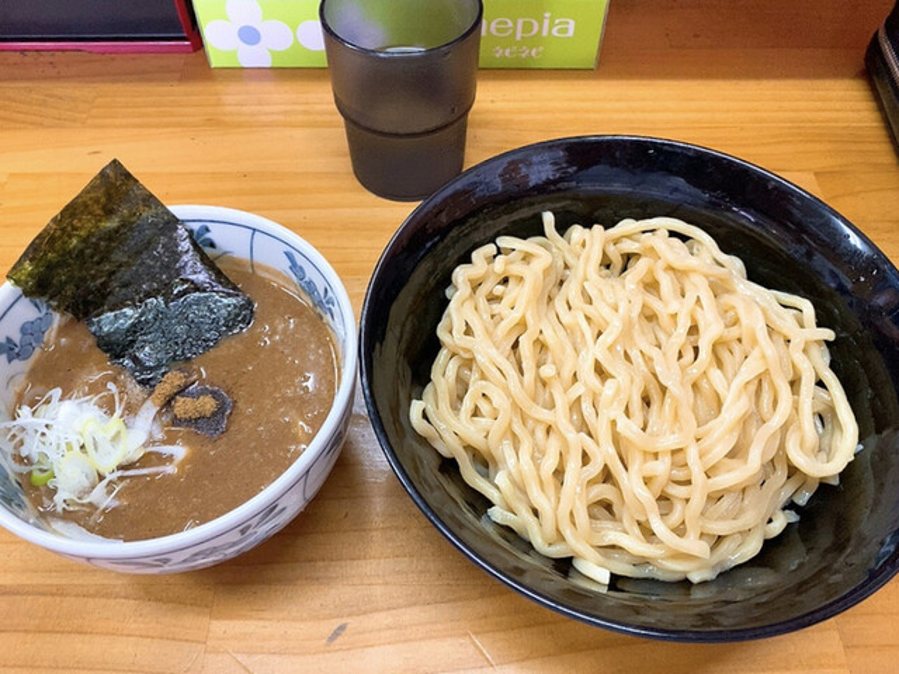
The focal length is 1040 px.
Measured across, the nori seaweed sheet near column 131, row 275 comes to 5.9 cm.
The nori seaweed sheet near column 131, row 275 lies at a distance from the brown dipping soup near column 256, row 421 of about 9.2 cm.
The estimated width of the brown dipping soup near column 256, row 421 is 13.4 cm.
The z-distance from the camera to the nori seaweed sheet near column 131, row 275 is 44.3 cm.
